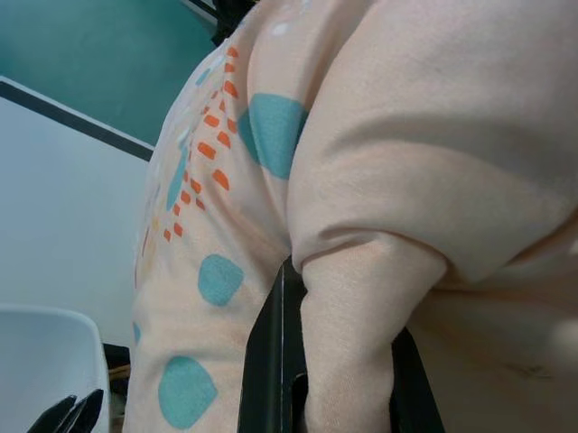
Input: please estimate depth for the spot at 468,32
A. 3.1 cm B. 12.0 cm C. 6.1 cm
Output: C. 6.1 cm
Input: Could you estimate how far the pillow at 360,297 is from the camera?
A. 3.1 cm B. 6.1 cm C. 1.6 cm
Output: B. 6.1 cm
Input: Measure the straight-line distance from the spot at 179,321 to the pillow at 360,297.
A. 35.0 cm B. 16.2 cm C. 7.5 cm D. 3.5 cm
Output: C. 7.5 cm
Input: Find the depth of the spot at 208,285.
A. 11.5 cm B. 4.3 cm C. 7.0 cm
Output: A. 11.5 cm
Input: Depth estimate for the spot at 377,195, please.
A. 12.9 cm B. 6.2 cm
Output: B. 6.2 cm
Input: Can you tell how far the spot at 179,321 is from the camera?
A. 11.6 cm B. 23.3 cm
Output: A. 11.6 cm
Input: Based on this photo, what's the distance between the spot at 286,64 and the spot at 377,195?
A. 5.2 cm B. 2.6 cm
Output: A. 5.2 cm
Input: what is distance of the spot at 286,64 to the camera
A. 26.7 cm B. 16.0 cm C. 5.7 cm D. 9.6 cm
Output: D. 9.6 cm
